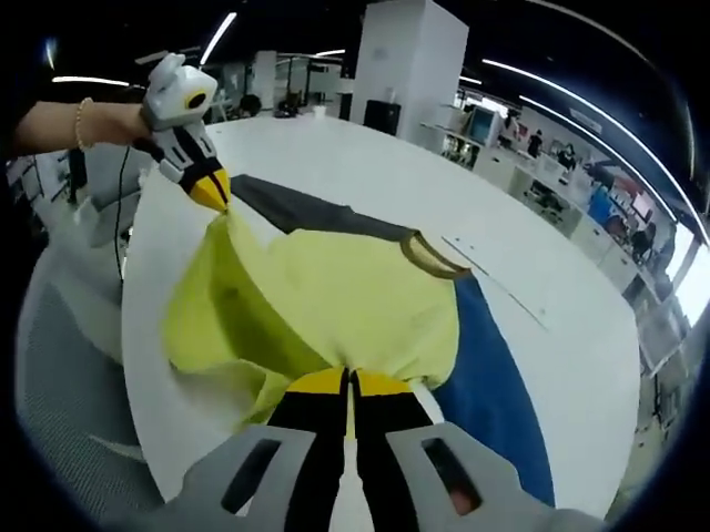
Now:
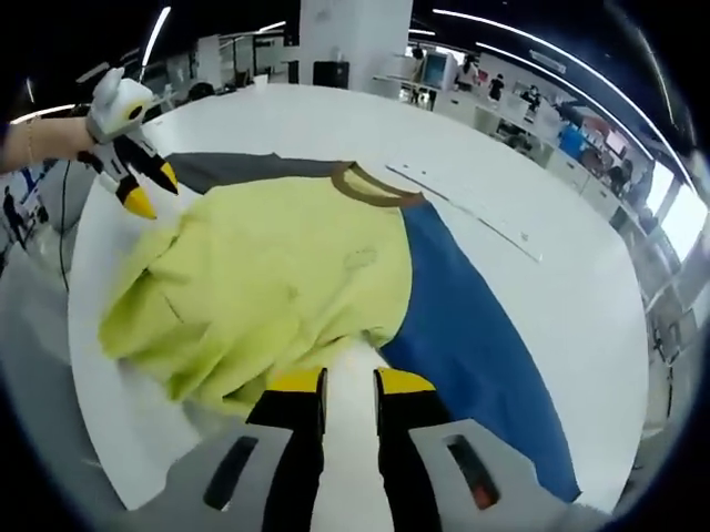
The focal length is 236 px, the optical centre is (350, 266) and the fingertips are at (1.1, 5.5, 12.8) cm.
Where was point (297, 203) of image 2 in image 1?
[373, 263]
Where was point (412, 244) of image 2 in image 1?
[460, 314]
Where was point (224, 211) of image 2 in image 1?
[308, 256]
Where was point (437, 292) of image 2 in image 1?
[475, 355]
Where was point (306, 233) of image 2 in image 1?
[382, 293]
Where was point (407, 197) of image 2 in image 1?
[459, 272]
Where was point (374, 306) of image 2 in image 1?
[431, 362]
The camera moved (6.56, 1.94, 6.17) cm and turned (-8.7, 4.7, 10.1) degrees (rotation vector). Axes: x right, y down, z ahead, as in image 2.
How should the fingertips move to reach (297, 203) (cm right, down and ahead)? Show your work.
In image 1: (373, 263)
Lens distortion: small
With the camera's turn undone = (373, 263) rotated by (8.7, -4.7, -10.1) degrees = (350, 225)
Disparity in x = 350 - 297 = 53 px
Pixels from centre = 350 - 350 = 0 px
Depth = (focal length * move right - pixels from centre * move ahead) / disparity = (236 * 6.56 - 0 * 6.17) / 53 = (1548.16 - 0) / 53 = 1548.16 / 53 = 29.2 cm
Right of the camera: about -6.7 cm
Down from the camera: about -8.2 cm
Offset = (right, down, depth) - fingertips = (-6.7, -8.2, 29.2) - (1.1, 5.5, 12.8) = (-7.8, -13.7, 16.4) cm
Between the fingers? no
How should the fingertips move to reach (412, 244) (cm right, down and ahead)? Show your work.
In image 1: (460, 314)
Lens distortion: too large to triangulate
Depth: about 24.9 cm
Right of the camera: about 6.8 cm
Down from the camera: about -2.4 cm
Offset = (right, down, depth) - fingertips = (6.8, -2.4, 24.9) - (1.1, 5.5, 12.8) = (5.7, -7.9, 12.1) cm
Between the fingers? no
